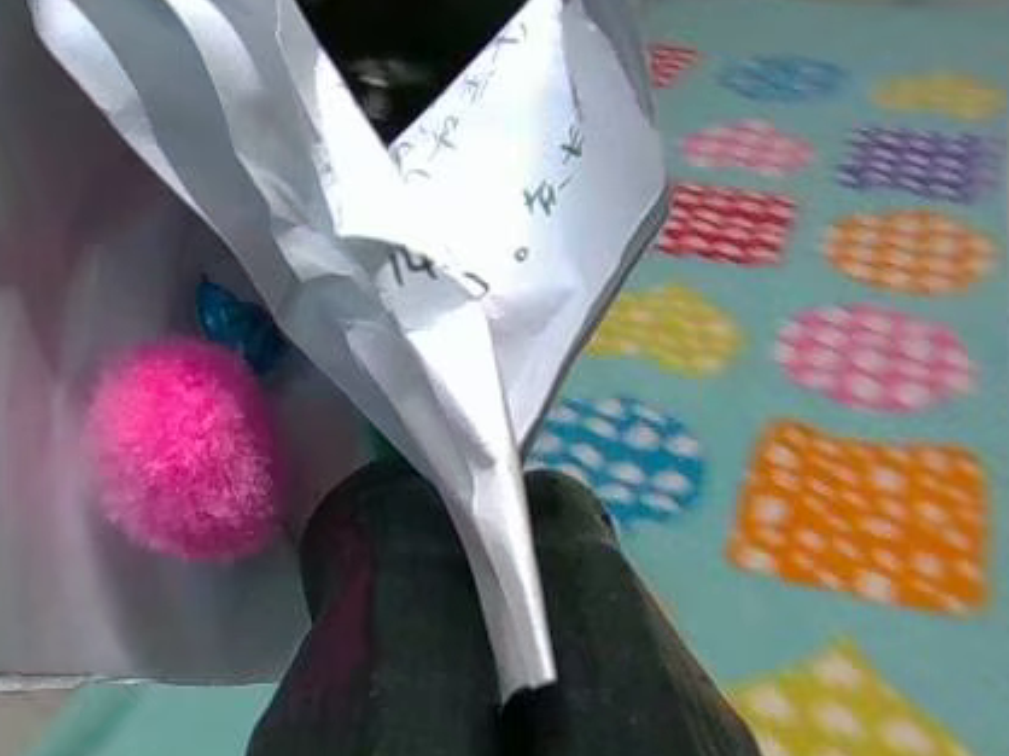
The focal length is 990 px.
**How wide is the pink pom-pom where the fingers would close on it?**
1.8 cm

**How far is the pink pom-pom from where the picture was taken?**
9.6 cm

